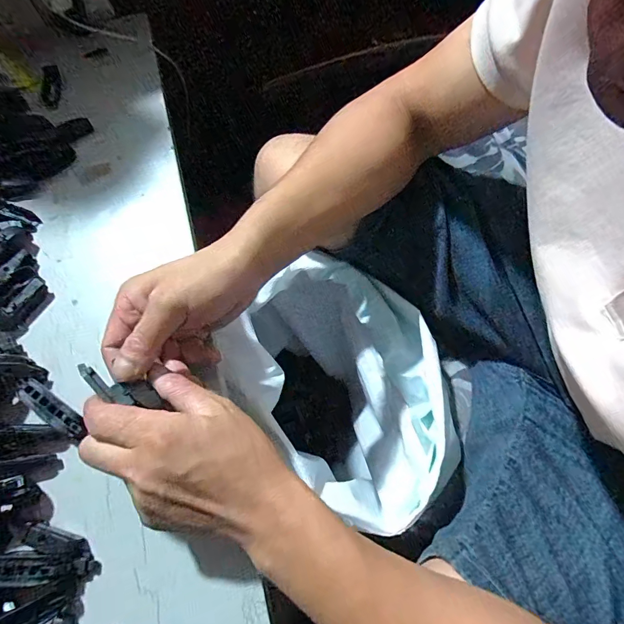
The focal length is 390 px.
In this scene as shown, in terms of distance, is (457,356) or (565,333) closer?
(565,333)

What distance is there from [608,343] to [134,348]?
12.51 inches

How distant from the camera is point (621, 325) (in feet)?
0.83

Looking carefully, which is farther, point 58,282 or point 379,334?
point 379,334

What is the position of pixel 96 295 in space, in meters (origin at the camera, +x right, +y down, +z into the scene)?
(-0.212, -0.016, 0.382)

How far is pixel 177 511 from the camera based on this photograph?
23.9 centimetres

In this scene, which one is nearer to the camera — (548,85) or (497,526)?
(548,85)

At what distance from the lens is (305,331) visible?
728mm

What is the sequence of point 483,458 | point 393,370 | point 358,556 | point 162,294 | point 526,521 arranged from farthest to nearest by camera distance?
point 393,370, point 483,458, point 526,521, point 162,294, point 358,556

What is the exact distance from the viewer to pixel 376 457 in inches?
20.58

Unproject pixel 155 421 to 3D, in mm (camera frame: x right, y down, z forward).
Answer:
(-96, 68, 239)

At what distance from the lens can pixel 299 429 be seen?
29.58 inches

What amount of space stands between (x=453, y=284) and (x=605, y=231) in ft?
0.65

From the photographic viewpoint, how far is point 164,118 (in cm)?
45.5

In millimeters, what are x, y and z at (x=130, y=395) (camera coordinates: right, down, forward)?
(-125, 58, 269)

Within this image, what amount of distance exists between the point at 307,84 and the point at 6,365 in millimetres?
471

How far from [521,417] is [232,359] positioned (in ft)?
1.07

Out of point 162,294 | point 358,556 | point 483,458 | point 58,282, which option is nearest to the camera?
point 358,556

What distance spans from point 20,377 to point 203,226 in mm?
366

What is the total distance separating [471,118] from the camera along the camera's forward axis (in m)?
0.34

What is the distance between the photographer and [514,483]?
0.37 m

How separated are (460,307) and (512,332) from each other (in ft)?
0.20

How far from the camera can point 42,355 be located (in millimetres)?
349
